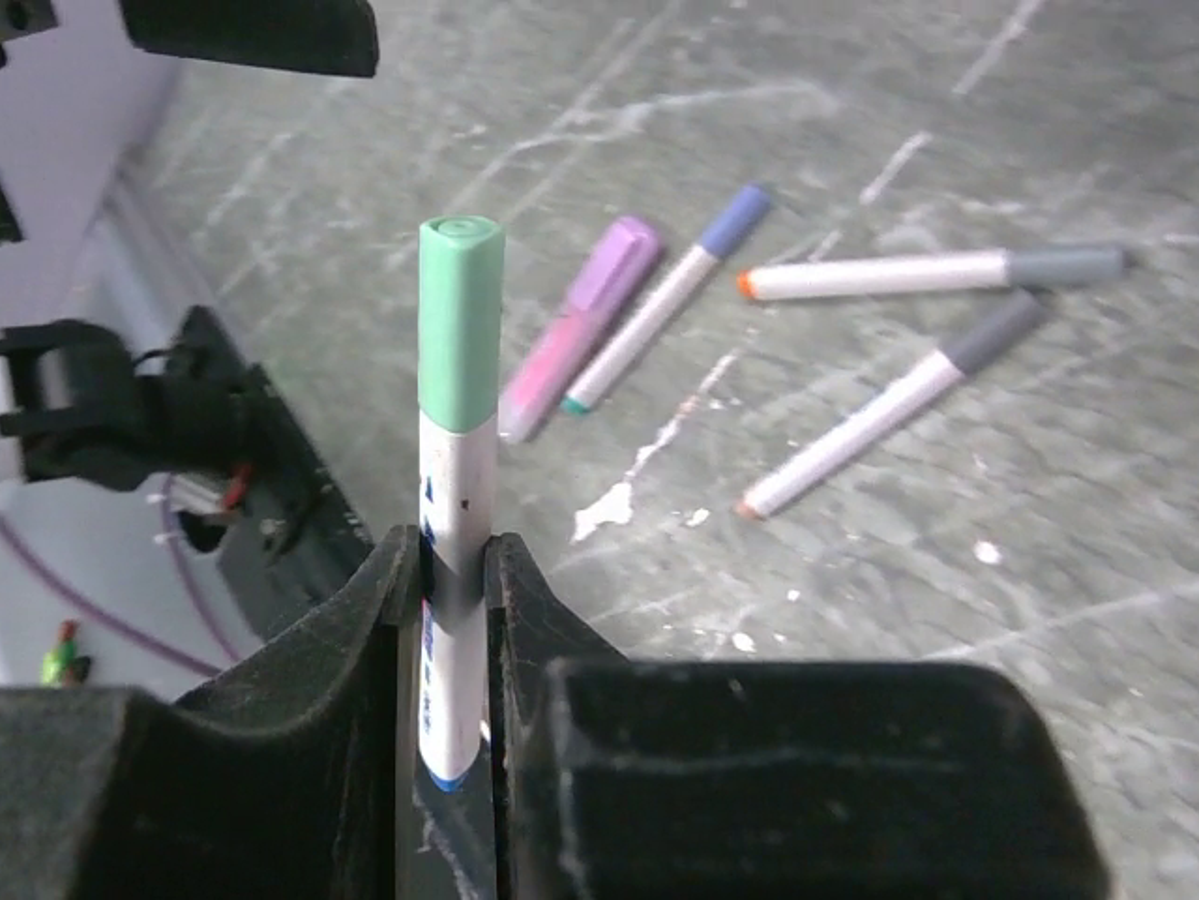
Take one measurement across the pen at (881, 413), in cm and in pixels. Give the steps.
Actual size ~ 12.3 cm
Edges: (741, 514), (1039, 301)
Size in pixels = sqrt((1039 - 741)**2 + (514 - 301)**2) = 366 px
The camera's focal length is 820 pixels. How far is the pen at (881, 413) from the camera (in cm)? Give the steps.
Depth = focal length * actual size / size in pixels = 820 * 12.3 / 366 = 27.6 cm
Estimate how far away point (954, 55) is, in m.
0.283
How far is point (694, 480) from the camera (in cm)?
34.1
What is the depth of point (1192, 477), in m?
0.239
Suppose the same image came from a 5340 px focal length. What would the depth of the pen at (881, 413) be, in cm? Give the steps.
Depth = focal length * actual size / size in pixels = 5340 * 12.3 / 366 = 179.5 cm
